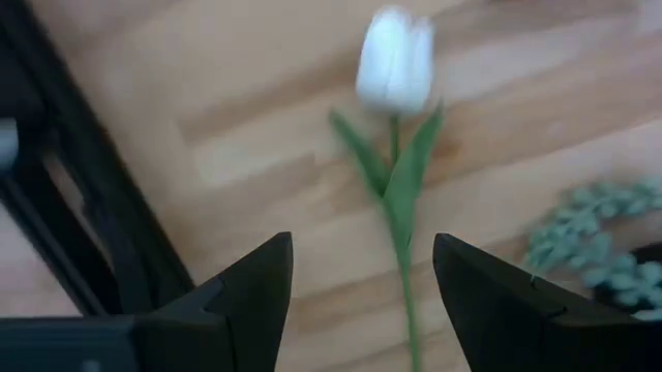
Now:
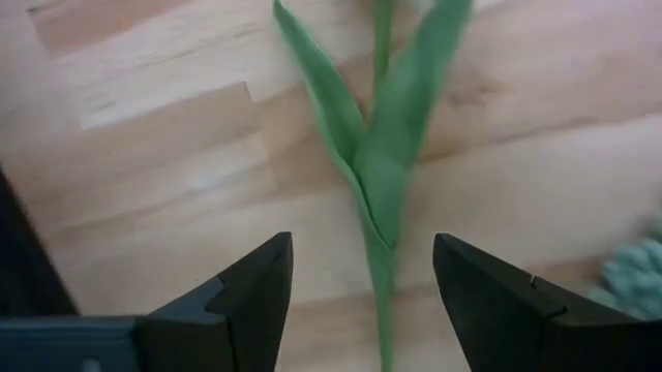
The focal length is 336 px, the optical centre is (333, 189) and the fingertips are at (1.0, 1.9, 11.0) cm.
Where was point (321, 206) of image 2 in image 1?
[364, 221]
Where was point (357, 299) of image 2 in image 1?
[390, 273]
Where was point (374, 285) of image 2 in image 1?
[399, 266]
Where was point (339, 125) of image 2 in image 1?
[373, 174]
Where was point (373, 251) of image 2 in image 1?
[398, 246]
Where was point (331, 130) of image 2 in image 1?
[369, 177]
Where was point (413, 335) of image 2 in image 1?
[426, 294]
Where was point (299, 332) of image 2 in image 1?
[348, 299]
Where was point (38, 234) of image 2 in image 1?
[177, 252]
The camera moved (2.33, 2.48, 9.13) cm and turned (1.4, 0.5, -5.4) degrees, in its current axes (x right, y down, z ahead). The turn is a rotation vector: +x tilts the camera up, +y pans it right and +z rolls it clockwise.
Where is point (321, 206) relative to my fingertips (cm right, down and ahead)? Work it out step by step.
Same point in image 1: (364, 221)
Lens distortion: small
With the camera's turn undone = (364, 221) rotated by (-1.4, -0.5, 5.4) degrees = (358, 232)
Shift in x = 358 - 321 = 37 px
Pixels from centre = 358 - 333 = 25 px
Depth = (focal length · move right - pixels from centre · move ahead) / shift = (336 · 2.33 - 25 · 9.13) / 37 = (782.88 - 228.25) / 37 = 554.63 / 37 = 15.0 cm
Right of the camera = (x - centre x) · depth / focal length = (321 - 333) · 15.0 / 336 = -0.5 cm
Down from the camera = (y - centre y) · depth / focal length = (206 - 189) · 15.0 / 336 = 0.8 cm
From the fingertips = (right, down, depth) - fingertips = (-0.5, 0.8, 15.0) - (1.0, 1.9, 11.0) = (-1.5, -1.1, 4.0) cm
Between the fingers? no
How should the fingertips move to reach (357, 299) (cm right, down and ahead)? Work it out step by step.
Same point in image 1: (390, 273)
Lens distortion: small
With the camera's turn undone = (390, 273) rotated by (-1.4, -0.5, 5.4) degrees = (379, 287)
Shift in x = 379 - 357 = 22 px
Pixels from centre = 379 - 333 = 46 px
Depth = (focal length · move right - pixels from centre · move ahead) / shift = (336 · 2.33 - 46 · 9.13) / 22 = (782.88 - 419.98) / 22 = 362.9 / 22 = 16.5 cm
Right of the camera = (x - centre x) · depth / focal length = (357 - 333) · 16.5 / 336 = 1.2 cm
Down from the camera = (y - centre y) · depth / focal length = (299 - 189) · 16.5 / 336 = 5.4 cm
From the fingertips = (right, down, depth) - fingertips = (1.2, 5.4, 16.5) - (1.0, 1.9, 11.0) = (0.2, 3.5, 5.5) cm
Between the fingers? no
